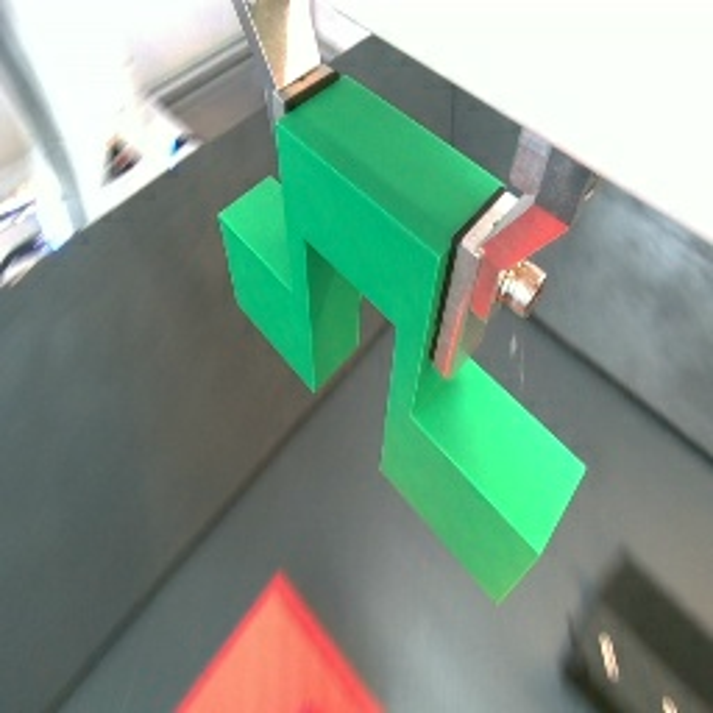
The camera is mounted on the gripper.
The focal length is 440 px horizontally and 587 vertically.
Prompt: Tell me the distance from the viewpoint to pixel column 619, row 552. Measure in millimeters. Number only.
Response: 386

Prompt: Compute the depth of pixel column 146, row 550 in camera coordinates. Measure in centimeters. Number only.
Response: 35.3

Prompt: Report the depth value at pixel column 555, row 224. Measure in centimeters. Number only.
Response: 9.8

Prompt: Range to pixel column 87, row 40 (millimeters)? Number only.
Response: 385

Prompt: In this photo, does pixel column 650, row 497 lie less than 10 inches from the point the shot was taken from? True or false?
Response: False

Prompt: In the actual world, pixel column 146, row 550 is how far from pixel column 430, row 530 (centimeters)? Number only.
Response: 24.2

